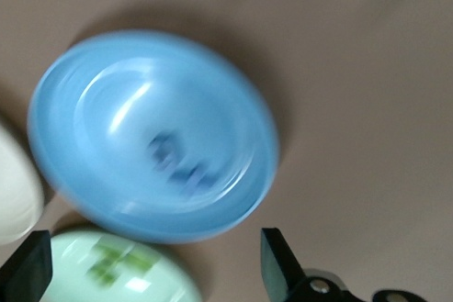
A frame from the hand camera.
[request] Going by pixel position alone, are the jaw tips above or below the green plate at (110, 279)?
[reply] above
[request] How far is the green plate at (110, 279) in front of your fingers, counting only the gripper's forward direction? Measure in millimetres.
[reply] 238 millimetres
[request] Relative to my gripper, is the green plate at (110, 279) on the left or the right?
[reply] left
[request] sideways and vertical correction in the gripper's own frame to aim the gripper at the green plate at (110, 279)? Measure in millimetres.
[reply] left 71 millimetres, down 177 millimetres
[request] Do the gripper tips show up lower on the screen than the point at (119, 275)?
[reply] no
